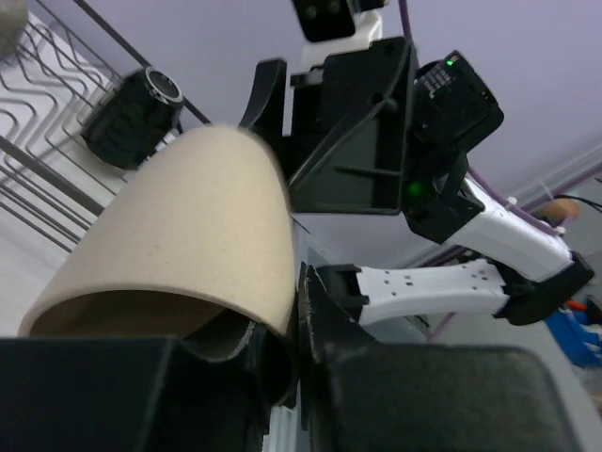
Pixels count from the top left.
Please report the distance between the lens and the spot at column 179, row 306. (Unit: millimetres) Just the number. 146
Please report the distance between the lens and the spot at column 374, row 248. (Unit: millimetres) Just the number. 820
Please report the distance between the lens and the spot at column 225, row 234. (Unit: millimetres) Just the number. 108
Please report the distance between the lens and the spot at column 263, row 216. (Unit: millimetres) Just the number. 128
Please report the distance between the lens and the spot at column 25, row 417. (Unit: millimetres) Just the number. 33
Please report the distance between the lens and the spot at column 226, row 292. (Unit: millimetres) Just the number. 95
